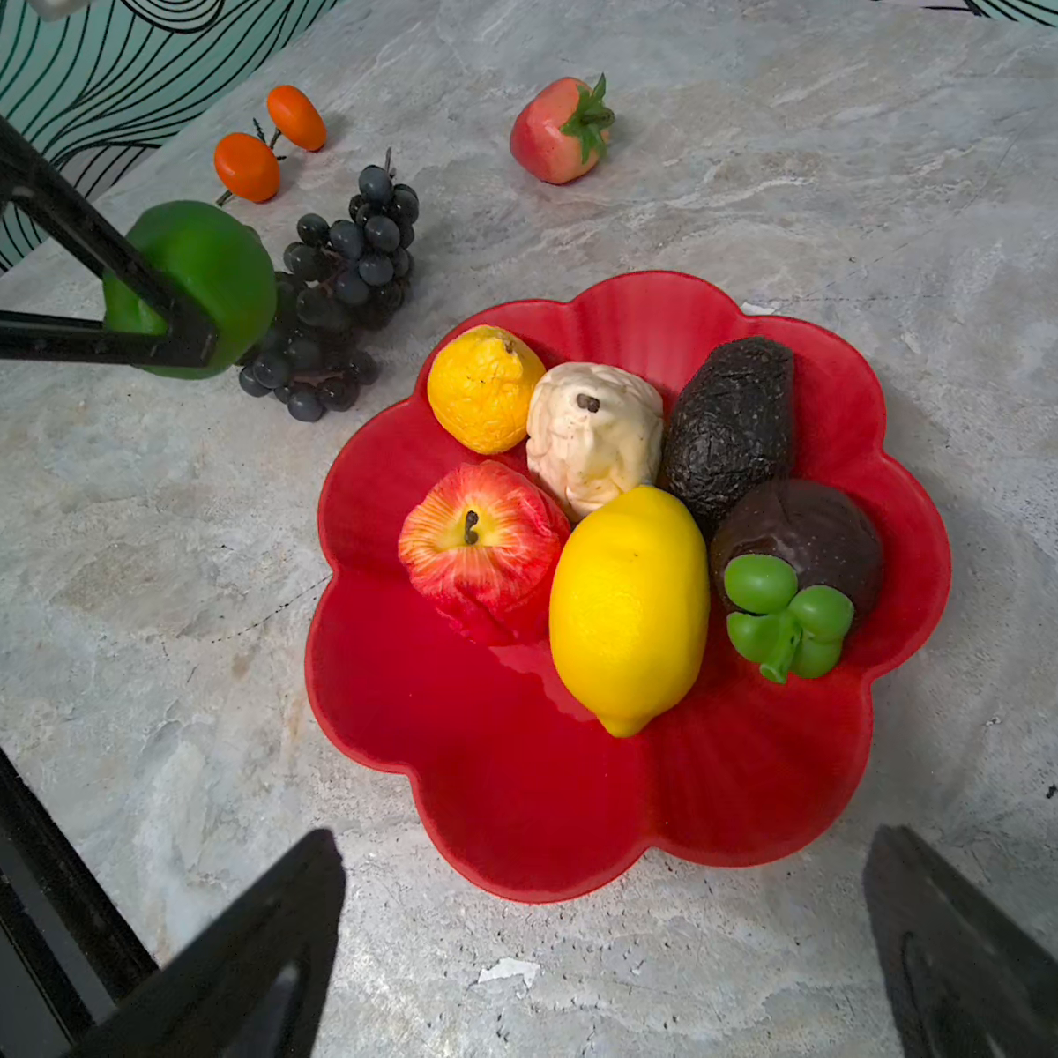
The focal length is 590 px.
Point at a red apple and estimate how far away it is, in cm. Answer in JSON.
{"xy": [487, 531], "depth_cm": 22.9}
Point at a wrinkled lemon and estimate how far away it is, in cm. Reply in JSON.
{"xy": [487, 368], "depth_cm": 26.4}
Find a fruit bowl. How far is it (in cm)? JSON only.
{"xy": [546, 802], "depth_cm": 21.7}
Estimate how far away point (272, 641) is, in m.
0.298
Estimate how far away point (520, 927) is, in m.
0.226
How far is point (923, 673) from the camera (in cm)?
24.4
